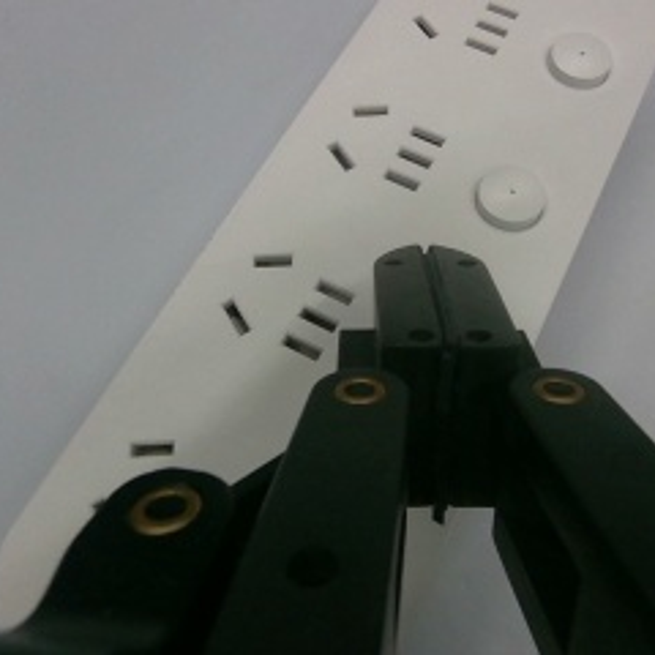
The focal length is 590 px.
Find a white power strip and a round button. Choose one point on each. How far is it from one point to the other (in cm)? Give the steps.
White power strip: at (446, 148), depth ≈ 12.9 cm
Round button: at (579, 53), depth ≈ 13.6 cm
Difference in the image plane ≈ 4.0 cm
Depth difference = 13.6 − 12.9 = 0.7 cm
Straight-line distance = √(difference in the image plane² + depth difference²) = √(4.0² + 0.7²) = 4.1 cm
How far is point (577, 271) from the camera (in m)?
0.154
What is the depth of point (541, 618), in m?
0.072
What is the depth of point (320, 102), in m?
0.133
